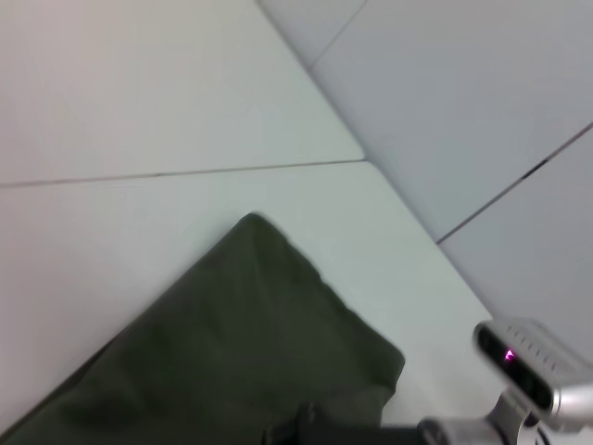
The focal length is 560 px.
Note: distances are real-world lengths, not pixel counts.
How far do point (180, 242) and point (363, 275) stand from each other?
264mm

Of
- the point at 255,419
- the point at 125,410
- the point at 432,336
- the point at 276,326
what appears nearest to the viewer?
the point at 125,410

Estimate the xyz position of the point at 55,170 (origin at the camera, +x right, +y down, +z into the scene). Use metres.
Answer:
(-0.201, -0.048, 0.488)

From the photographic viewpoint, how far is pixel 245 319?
52.1cm

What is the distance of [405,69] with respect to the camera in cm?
90.1

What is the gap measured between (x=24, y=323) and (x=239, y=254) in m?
0.229

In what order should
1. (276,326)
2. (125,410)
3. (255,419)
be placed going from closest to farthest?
1. (125,410)
2. (255,419)
3. (276,326)

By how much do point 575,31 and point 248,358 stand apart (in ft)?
2.005

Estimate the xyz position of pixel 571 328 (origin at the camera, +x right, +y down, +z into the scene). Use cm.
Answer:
(39.9, 14.6, 81.0)

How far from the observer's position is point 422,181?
35.86 inches

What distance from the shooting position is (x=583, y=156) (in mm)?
766

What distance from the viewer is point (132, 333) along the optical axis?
0.434 m

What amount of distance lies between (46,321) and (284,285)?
0.252 m

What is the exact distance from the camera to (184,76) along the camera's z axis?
0.725 meters

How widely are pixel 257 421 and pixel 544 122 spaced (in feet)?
1.922

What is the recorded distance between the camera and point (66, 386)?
1.239 ft

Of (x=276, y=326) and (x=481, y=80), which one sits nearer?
(x=276, y=326)

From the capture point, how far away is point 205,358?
0.461 metres

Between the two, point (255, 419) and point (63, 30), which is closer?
point (255, 419)

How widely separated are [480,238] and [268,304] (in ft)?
1.464

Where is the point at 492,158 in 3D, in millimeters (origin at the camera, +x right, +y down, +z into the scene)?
(298, -99, 838)

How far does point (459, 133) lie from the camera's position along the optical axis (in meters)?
0.864

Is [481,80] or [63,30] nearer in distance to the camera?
[63,30]
